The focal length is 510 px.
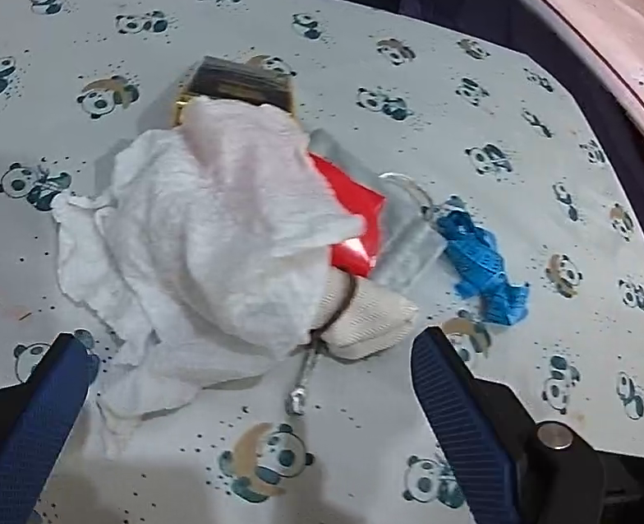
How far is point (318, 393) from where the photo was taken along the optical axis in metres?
0.209

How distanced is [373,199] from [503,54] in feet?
0.999

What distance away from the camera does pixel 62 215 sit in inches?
7.90

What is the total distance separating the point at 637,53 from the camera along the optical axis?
21.15 inches

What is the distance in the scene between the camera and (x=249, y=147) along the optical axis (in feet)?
0.581

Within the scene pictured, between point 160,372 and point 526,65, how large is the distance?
44.0cm

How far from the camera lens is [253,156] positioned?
0.572 ft

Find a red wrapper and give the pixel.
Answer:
[358, 204]

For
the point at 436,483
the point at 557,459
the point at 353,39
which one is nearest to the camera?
the point at 557,459

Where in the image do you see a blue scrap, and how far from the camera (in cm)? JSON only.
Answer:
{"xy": [479, 259], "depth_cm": 25.2}

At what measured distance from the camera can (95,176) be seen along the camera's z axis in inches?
8.78

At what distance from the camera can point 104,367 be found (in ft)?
0.596

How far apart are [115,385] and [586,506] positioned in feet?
0.511

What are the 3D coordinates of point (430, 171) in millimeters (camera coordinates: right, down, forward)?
(67, -54, 302)

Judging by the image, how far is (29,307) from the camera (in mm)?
181

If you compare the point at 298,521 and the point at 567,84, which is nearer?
the point at 298,521

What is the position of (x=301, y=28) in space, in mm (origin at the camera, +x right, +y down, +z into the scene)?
(-12, -167, 338)

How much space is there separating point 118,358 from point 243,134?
0.315 ft

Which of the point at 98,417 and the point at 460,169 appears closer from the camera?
the point at 98,417

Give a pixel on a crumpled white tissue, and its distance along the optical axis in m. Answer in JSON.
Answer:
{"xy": [219, 232], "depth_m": 0.171}
